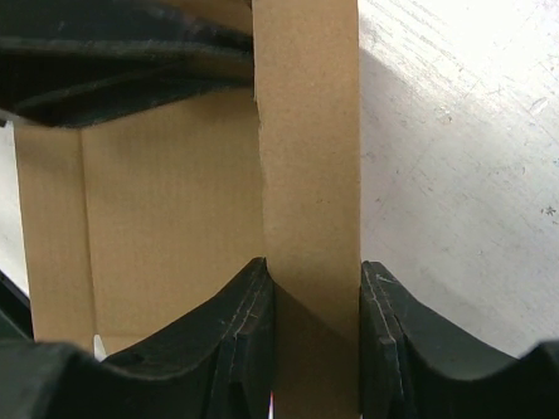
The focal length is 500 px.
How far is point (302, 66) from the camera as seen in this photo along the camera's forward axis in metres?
0.11

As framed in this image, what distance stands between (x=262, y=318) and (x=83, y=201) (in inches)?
5.20

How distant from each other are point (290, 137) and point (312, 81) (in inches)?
0.56

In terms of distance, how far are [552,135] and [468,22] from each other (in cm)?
5.0

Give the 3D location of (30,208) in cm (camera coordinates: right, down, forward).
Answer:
(-10.0, -0.1, 20.8)

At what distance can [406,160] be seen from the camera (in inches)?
7.32

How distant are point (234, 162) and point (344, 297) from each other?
0.09 meters

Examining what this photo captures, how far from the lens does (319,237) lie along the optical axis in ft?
0.39

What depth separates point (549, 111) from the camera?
166 mm

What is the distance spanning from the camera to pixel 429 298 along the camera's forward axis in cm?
19.2

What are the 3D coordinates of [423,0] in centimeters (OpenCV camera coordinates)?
(5.2, -7.6, 17.3)

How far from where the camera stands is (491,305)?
0.607 ft

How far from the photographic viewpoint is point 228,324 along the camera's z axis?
94mm

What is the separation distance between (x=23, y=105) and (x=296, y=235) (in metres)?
0.08

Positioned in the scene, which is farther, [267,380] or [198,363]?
[267,380]

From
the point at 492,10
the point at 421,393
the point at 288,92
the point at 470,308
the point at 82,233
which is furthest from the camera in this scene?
the point at 82,233

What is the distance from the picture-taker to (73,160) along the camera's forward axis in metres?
0.20

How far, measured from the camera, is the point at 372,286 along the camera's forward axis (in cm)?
11.6

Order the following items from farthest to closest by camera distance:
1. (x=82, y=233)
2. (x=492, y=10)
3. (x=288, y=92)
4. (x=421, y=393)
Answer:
1. (x=82, y=233)
2. (x=492, y=10)
3. (x=288, y=92)
4. (x=421, y=393)

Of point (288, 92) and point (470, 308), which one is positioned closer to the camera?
point (288, 92)

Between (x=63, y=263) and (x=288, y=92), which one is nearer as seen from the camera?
(x=288, y=92)

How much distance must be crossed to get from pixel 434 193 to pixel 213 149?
0.09 meters

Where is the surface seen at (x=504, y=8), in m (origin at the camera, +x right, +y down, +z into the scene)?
(0.079, -0.071, 0.165)
